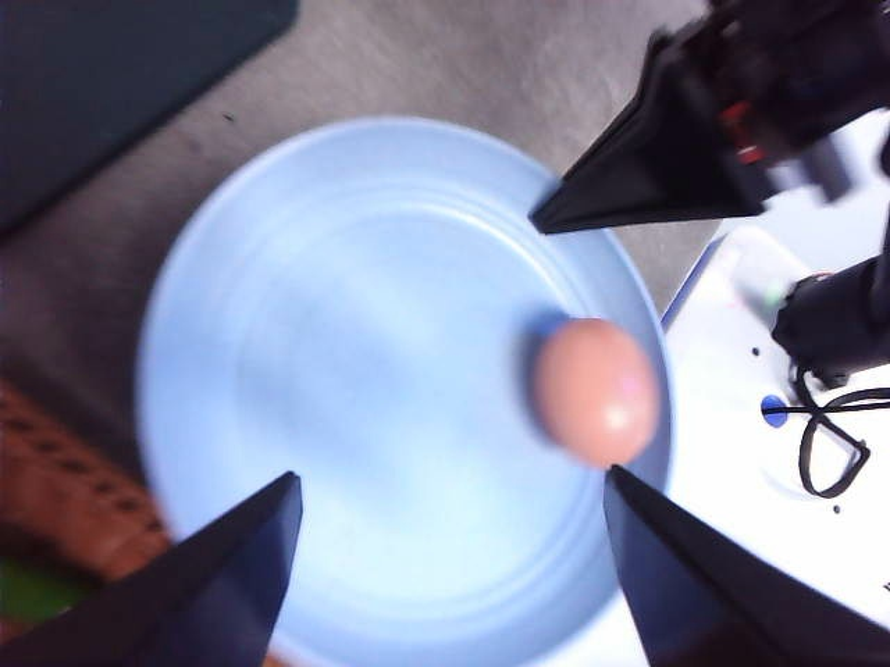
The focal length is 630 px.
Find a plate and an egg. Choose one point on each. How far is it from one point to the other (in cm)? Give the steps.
Plate: at (353, 306), depth ≈ 24.5 cm
Egg: at (598, 402), depth ≈ 23.3 cm
Offset in the image plane ≈ 9.9 cm
Depth offset = 24.5 − 23.3 = 1.2 cm
Straight-line distance = √(offset in the image plane² + depth offset²) = √(9.9² + 1.2²) = 10.0 cm
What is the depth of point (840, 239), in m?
0.45
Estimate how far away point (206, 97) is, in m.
0.33
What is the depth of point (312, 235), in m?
0.24
